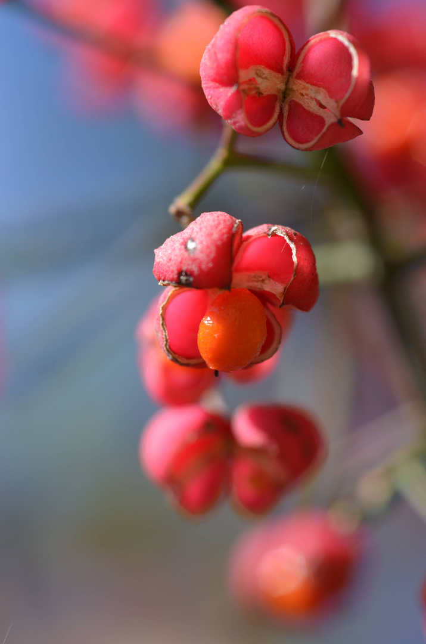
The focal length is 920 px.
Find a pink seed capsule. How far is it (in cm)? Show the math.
Position in the image: (286, 81)
Edges: (204, 54), (371, 108)
Size in pixels = √((371 − 204)² + (108 − 54)²) = 176 px
Real size ≈ 1.2 cm
Depth = focal length × real size ÷ size in pixels = 920 × 1.2 ÷ 176 = 6.3 cm
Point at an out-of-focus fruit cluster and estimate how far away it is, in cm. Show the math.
Position in the image: (229, 455)
Edges: (142, 460), (323, 449)
Size in pixels = √((323 − 142)² + (460 − 449)²) = 181 px
Real size ≈ 1.7 cm
Depth = focal length × real size ÷ size in pixels = 920 × 1.7 ÷ 181 = 8.6 cm
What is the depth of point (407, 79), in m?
0.131
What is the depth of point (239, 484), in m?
0.089
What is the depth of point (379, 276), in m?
0.106
